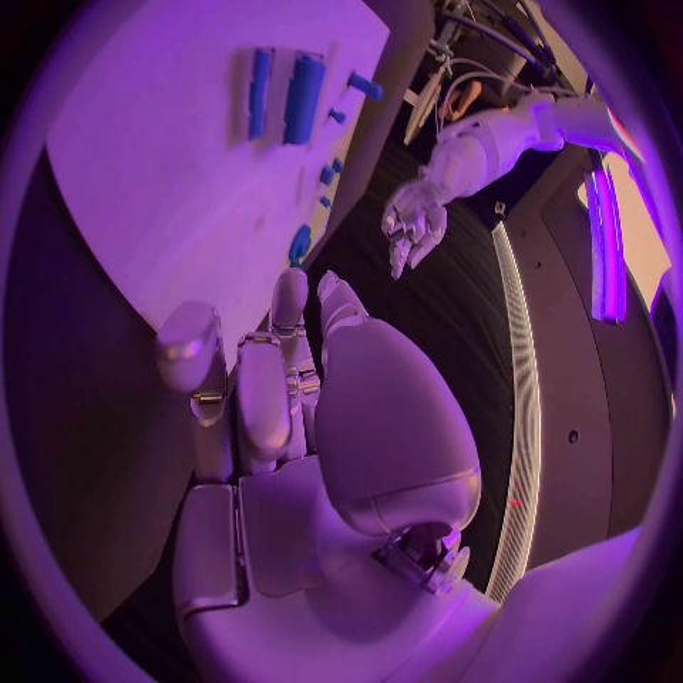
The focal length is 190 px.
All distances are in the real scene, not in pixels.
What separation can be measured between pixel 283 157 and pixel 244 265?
0.109 m

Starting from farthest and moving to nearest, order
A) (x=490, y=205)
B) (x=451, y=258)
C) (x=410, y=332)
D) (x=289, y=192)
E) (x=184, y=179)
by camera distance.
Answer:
(x=490, y=205) → (x=451, y=258) → (x=410, y=332) → (x=289, y=192) → (x=184, y=179)

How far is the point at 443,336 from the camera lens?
44.60 inches

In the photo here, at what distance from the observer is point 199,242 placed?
0.401ft

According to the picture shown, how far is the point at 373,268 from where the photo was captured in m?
1.048

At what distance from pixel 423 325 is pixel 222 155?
115.3cm

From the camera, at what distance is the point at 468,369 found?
1161 mm

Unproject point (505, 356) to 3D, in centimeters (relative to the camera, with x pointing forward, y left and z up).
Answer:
(146.0, -167.6, -12.4)

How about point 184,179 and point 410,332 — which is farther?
point 410,332

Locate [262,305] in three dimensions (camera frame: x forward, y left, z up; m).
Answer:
(0.333, 0.136, 0.052)

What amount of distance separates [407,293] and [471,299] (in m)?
0.825

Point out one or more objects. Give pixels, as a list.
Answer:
- blocks (302, 96)

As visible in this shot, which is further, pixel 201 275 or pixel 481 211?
pixel 481 211

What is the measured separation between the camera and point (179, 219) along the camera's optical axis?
0.093 metres

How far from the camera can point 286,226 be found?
26.1cm

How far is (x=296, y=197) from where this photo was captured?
237 millimetres

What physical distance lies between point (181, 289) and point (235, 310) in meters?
0.116

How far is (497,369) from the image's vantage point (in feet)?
4.363
